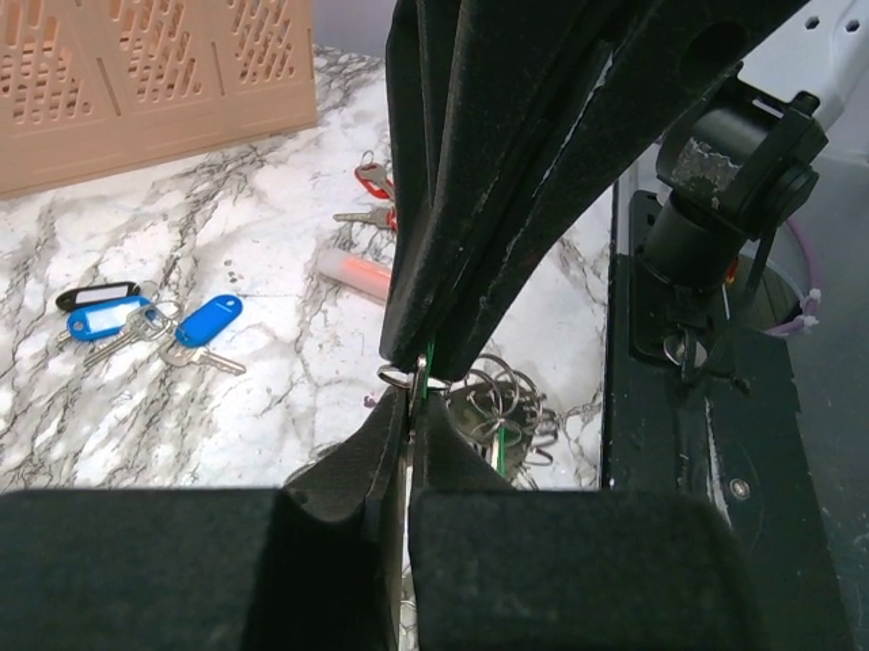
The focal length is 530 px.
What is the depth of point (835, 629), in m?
0.26
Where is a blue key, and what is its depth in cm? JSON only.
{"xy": [219, 312], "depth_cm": 34.4}
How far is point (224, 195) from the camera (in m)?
0.43
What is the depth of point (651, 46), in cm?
7.2
